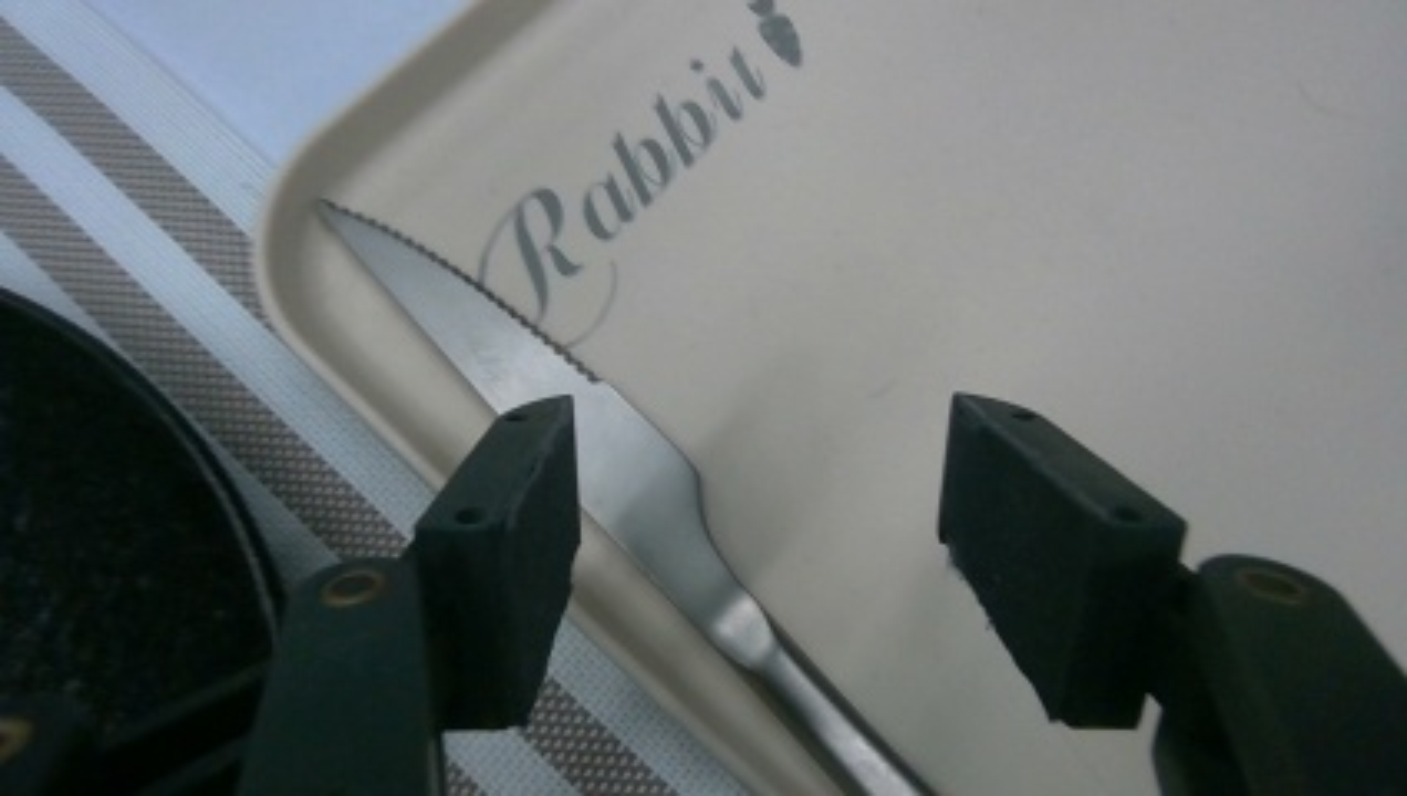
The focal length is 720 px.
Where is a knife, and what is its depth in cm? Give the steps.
Pixel: (519, 369)
Edge pixels: (599, 519), (675, 450)
Apparent size = √((675 − 599)² + (519 − 450)²) = 103 px
Physical size ≈ 2.0 cm
Distance from the camera = focal length × physical size / apparent size = 720 × 2.0 / 103 = 14.0 cm
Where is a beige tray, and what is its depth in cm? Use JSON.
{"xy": [1046, 207], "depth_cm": 16.2}
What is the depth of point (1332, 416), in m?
0.152
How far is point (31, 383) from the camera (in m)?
0.126
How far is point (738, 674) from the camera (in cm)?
13.4
